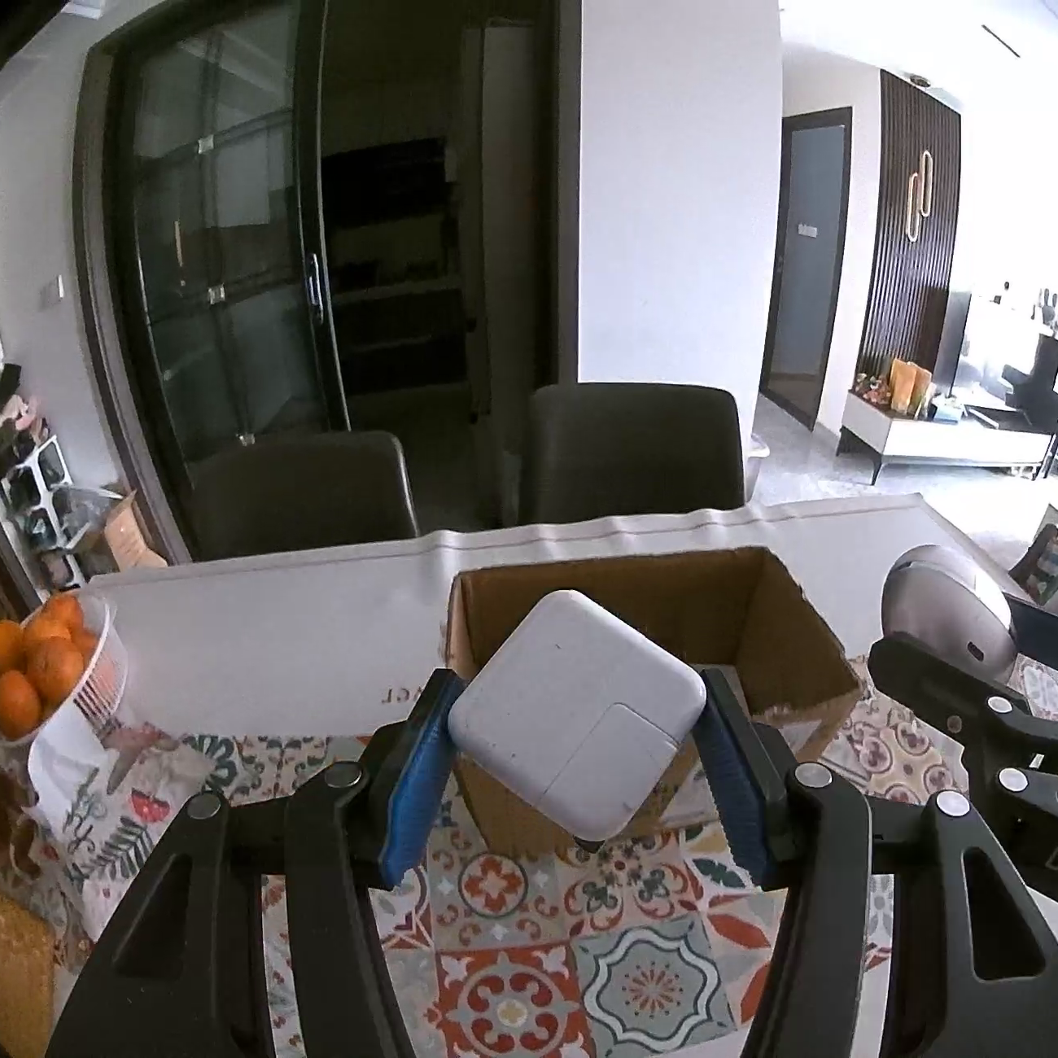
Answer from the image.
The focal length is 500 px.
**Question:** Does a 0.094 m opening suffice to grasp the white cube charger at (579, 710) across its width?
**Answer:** Yes.

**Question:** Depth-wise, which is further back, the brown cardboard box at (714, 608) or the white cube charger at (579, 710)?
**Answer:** brown cardboard box

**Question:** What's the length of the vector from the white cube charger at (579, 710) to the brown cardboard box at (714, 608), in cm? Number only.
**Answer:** 31.2

